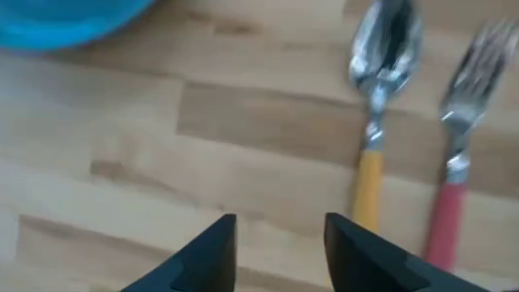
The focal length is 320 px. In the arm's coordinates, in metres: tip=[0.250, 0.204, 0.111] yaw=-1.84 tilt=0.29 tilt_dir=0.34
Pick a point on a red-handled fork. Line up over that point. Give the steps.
Red-handled fork: at (454, 150)
Where the gripper would land: (296, 176)
Gap right in the image ~ 0.106 m
Gap up in the image ~ 0.020 m
Image right, in the arm's axes = (cos(yaw), sin(yaw)) = (cos(-1.84), sin(-1.84)) = (-0.266, -0.964)
Image up, in the arm's axes = (-sin(yaw), cos(yaw)) = (0.964, -0.266)
Move = gap right * image right + gap up * image up = 0.106 * (-0.266, -0.964) + 0.020 * (0.964, -0.266) = (-0.009, -0.108) m
Target = tip + move = (0.250, 0.204) + (-0.009, -0.108) = (0.241, 0.096) m
Length of the move = sqrt((-0.009)**2 + (-0.108)**2) = 0.108 m
Lined up before the move (within 0.02 m)? 0.108 >= 0.02, so no
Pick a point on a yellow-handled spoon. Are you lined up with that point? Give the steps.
Yellow-handled spoon: at (374, 110)
Where the gripper would land: (296, 176)
Gap right in the image ~ 0.052 m
Gap up in the image ~ 0.045 m
Image right, in the arm's axes = (cos(yaw), sin(yaw)) = (cos(-1.84), sin(-1.84)) = (-0.266, -0.964)
Image up, in the arm's axes = (-sin(yaw), cos(yaw)) = (0.964, -0.266)
Move = gap right * image right + gap up * image up = 0.052 * (-0.266, -0.964) + 0.045 * (0.964, -0.266) = (0.030, -0.062) m
Target = tip + move = (0.250, 0.204) + (0.030, -0.062) = (0.280, 0.142) m
Length of the move = sqrt(0.030**2 + (-0.062)**2) = 0.069 m
Lined up (within 0.02 m)? 0.069 >= 0.02, so no
